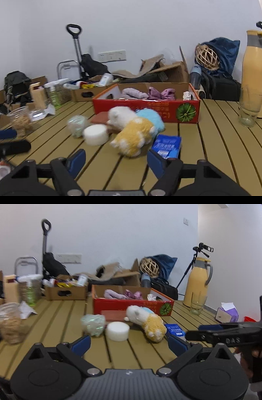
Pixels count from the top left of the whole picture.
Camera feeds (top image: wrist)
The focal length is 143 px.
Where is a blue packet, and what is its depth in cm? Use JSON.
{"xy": [167, 144], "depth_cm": 26.2}
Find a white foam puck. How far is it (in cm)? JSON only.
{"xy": [95, 133], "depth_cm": 33.0}
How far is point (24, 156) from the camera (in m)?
0.32
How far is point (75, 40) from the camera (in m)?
1.00
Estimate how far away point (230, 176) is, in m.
0.18
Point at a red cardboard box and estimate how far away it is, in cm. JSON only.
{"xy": [147, 104], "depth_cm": 38.8}
